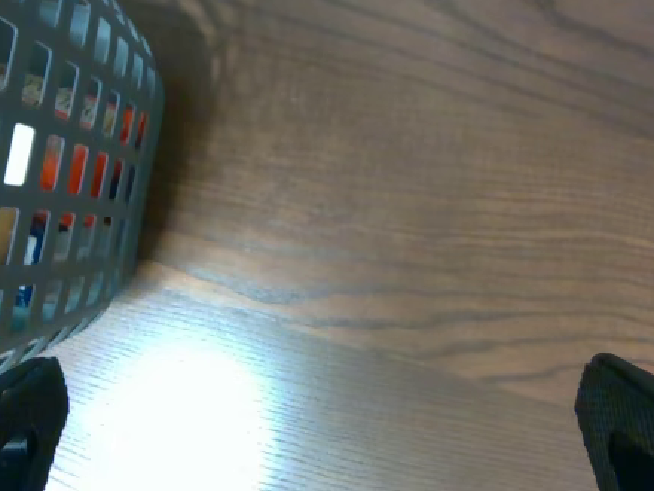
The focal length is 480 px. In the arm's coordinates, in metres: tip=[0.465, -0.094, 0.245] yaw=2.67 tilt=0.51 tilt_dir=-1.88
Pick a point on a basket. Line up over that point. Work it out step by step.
Basket: at (9, 88)
Spot straight below the gripper: (358, 296)
Gap right in the image ≈ -0.133 m
Gap up in the image ≈ 0.094 m
Image right, in the arm's axes = (cos(yaw), sin(yaw)) = (cos(2.67), sin(2.67)) = (-0.891, 0.454)
Image up, in the arm's axes = (-sin(yaw), cos(yaw)) = (-0.454, -0.891)
Move = gap right · image right + gap up · image up = -0.133 · (-0.891, 0.454) + 0.094 · (-0.454, -0.891) = (0.076, -0.144) m
Goal = tip + move = (0.465, -0.094) + (0.076, -0.144) = (0.541, -0.238) m
Length of the move = √(0.076² + (-0.144)²) = 0.163 m
Lined up to begin with (within 0.02 m)? 0.163 ≥ 0.02, so no
